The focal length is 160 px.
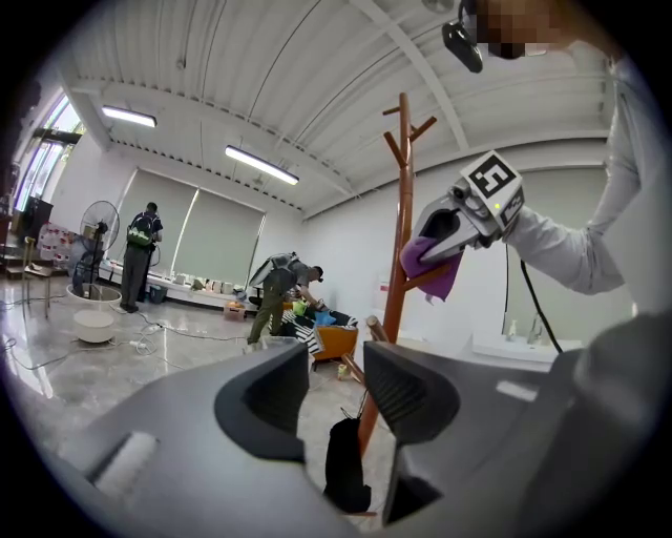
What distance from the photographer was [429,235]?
0.837 ft

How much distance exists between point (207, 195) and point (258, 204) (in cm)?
116.7

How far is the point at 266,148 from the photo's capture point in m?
1.726

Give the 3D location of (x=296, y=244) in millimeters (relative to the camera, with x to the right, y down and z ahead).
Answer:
(-1088, -606, 3916)

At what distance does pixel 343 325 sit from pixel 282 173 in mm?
2324

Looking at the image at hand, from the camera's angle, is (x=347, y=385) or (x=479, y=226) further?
(x=347, y=385)

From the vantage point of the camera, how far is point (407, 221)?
0.990ft

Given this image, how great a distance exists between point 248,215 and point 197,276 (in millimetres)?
1740

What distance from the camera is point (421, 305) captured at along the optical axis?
1.520m

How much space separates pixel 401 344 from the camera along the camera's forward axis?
1.110m

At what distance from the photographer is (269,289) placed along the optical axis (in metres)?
1.890

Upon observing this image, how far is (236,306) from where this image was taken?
2.635 m

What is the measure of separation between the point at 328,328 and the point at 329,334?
0.078 meters

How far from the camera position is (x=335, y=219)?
3.027 metres

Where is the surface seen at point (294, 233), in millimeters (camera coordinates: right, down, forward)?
(-1138, -872, 3877)

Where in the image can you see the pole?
(397, 263)

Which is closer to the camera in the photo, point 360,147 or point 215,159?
point 360,147

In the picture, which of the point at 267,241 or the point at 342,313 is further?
the point at 267,241
